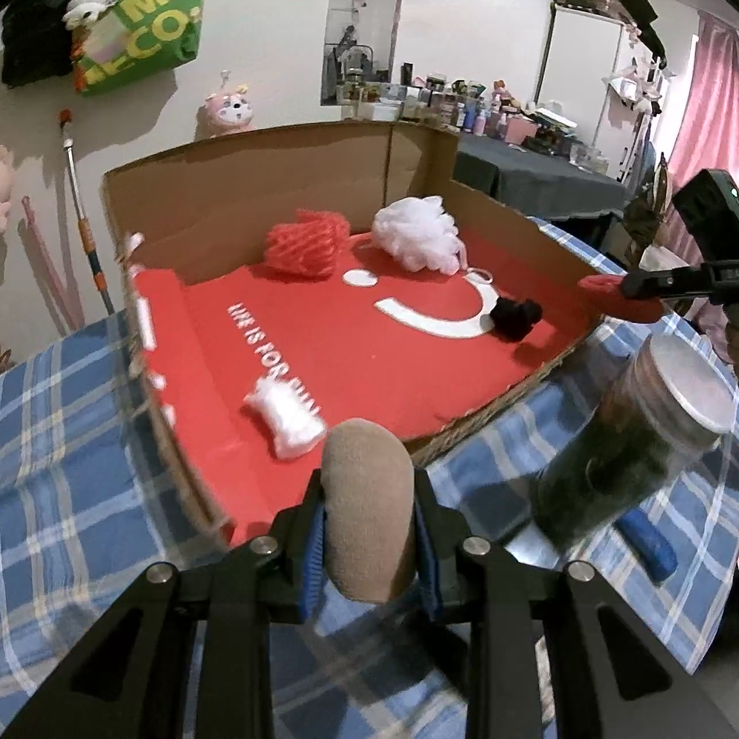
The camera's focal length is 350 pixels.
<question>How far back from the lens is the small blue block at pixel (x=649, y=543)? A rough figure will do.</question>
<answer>Around 17 cm</answer>
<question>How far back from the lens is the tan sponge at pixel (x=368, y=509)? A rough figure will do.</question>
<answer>Around 9 cm</answer>
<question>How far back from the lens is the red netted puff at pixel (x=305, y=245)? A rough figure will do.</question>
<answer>Around 29 cm</answer>
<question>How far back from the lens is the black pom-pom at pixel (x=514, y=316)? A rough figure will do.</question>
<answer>Around 28 cm</answer>
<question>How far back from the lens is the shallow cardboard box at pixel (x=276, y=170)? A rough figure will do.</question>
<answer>Around 27 cm</answer>
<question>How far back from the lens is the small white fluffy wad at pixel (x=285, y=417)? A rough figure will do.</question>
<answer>Around 20 cm</answer>
